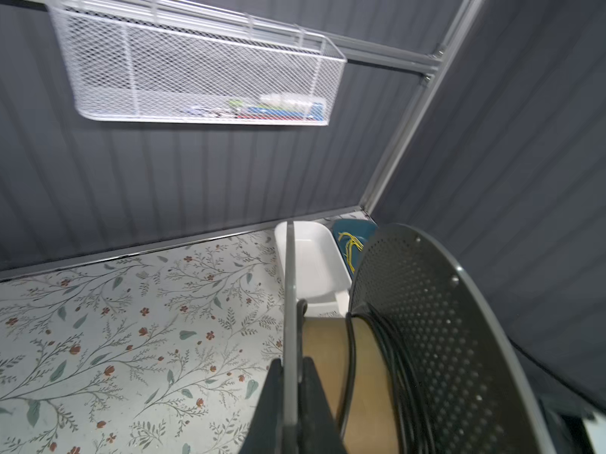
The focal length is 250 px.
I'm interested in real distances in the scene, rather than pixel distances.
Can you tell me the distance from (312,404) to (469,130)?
2.537ft

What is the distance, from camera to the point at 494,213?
0.645 m

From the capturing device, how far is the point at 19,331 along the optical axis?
424 millimetres

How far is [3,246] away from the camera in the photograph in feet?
1.556

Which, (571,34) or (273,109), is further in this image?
(571,34)

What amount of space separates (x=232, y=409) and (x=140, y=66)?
1.657 feet

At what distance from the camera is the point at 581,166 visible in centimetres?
51.1

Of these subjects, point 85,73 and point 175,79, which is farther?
point 175,79

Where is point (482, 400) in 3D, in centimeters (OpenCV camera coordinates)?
(5.6, 5.1, 8.2)

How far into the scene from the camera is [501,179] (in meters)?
0.622

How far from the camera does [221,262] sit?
0.633m

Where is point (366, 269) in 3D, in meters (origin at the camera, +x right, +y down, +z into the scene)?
(0.045, 0.029, 0.187)

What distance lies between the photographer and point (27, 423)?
0.355 m

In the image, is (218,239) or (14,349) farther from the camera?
(218,239)

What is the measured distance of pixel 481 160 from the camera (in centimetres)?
65.2

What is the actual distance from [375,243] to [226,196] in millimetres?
556

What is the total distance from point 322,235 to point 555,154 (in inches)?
20.40

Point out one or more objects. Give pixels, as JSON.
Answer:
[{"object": "black cable", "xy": [394, 354]}]
